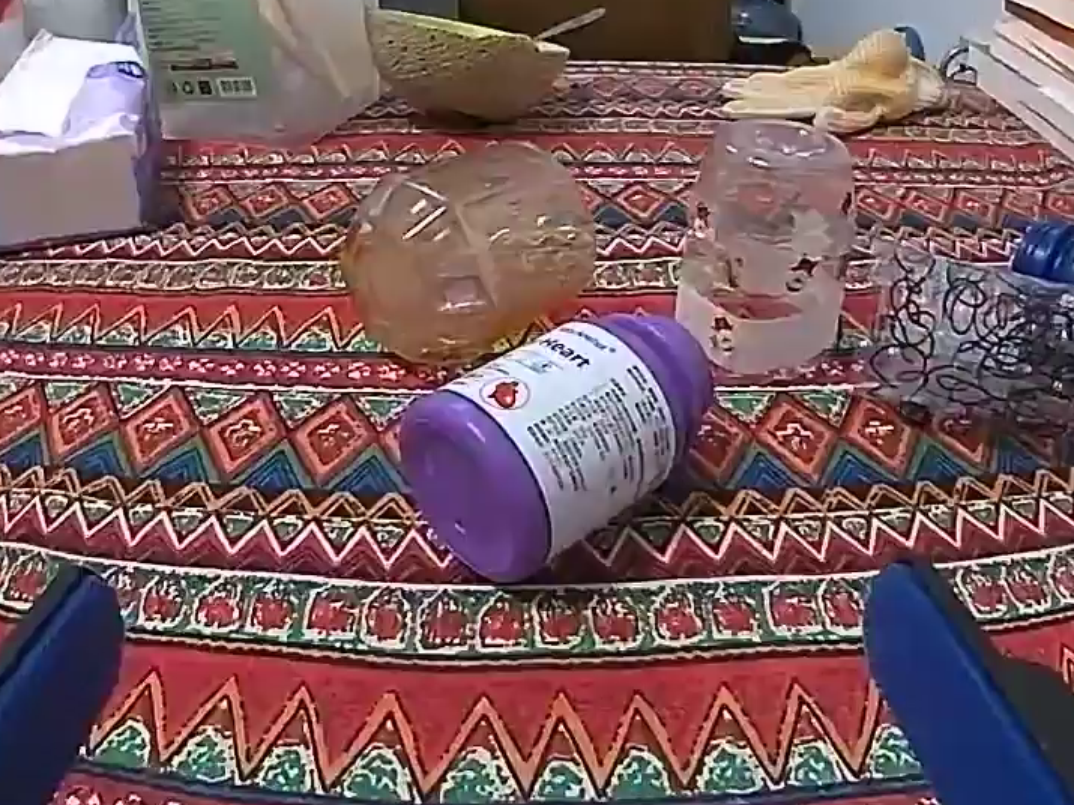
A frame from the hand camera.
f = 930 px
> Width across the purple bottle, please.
The real-world width of the purple bottle is close to 5.9 centimetres.
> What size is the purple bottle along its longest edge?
The maximum extent of the purple bottle is roughly 10.5 centimetres.
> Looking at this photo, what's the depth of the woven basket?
The z-distance from the camera to the woven basket is 57.8 centimetres.
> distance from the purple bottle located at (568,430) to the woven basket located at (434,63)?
The purple bottle located at (568,430) and the woven basket located at (434,63) are 37.4 centimetres apart.
